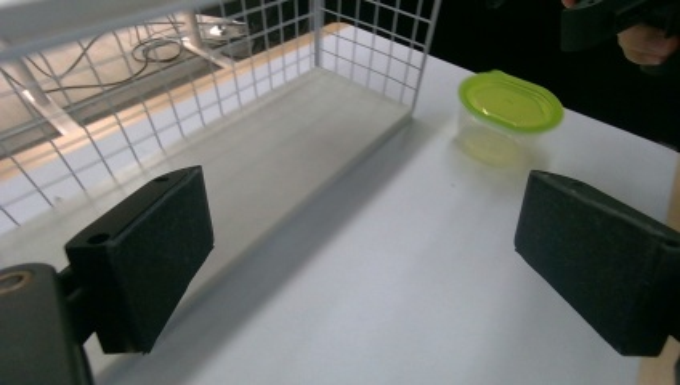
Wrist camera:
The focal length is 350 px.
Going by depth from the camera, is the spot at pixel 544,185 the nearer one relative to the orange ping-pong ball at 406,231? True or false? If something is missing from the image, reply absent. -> absent
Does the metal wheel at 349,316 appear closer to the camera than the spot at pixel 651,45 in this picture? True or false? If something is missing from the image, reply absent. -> absent
Which is more close to camera, the spot at pixel 295,106 or the spot at pixel 326,40? Answer in a sentence. -> The closer one is the spot at pixel 295,106.
Locate a green-lidded tub and estimate the distance from the camera (millimetres). If something is missing from the image, reply absent. -> 509,109, 348 mm
Checking: how far is the spot at pixel 371,284 from my camera right now (millimetres)? Tell me briefly. -> Looks like 271 mm.
